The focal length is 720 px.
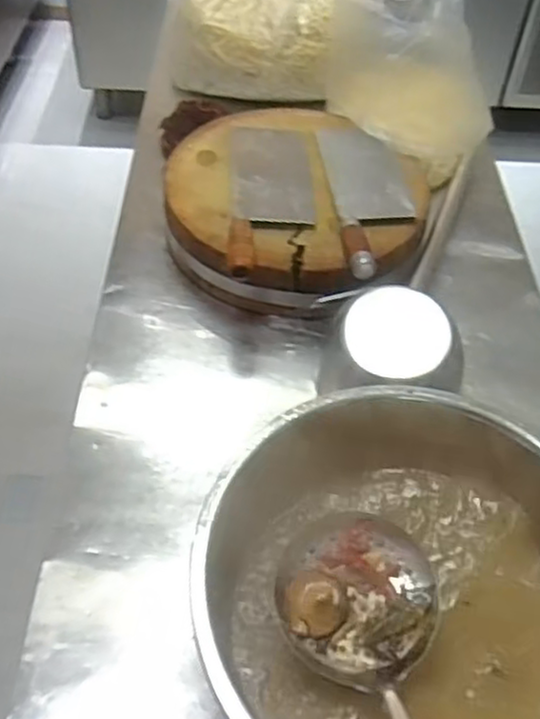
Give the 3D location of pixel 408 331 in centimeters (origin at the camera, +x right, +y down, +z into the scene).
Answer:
(15.2, -3.1, 79.1)

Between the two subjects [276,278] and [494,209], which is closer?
[276,278]

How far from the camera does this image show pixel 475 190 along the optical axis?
3.733 feet

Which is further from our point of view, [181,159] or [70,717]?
[181,159]

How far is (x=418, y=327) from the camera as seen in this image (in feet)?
2.594

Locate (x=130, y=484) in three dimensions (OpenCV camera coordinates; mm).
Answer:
(-148, 131, 776)

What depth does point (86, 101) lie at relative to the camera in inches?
104.95

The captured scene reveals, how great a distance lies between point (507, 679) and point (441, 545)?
12.1 centimetres

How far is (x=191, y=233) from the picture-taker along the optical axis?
921 millimetres

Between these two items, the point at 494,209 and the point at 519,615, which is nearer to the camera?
the point at 519,615

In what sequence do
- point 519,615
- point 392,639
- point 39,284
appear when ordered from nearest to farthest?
1. point 392,639
2. point 519,615
3. point 39,284

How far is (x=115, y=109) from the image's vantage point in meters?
2.716

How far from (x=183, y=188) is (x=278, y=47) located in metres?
0.362

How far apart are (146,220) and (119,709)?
0.653 meters

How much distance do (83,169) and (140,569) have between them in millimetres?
2018

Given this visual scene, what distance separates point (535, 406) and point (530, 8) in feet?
6.616

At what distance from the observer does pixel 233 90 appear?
1.240m

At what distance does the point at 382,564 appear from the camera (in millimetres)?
626

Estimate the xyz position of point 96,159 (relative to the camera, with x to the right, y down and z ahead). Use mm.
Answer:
(-605, -698, 2495)

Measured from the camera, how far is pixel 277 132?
108.1 cm

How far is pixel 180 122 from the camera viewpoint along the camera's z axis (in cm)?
119.3

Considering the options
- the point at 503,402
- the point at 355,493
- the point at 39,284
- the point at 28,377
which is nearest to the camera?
the point at 355,493

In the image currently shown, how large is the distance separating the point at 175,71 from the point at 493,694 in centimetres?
110.0
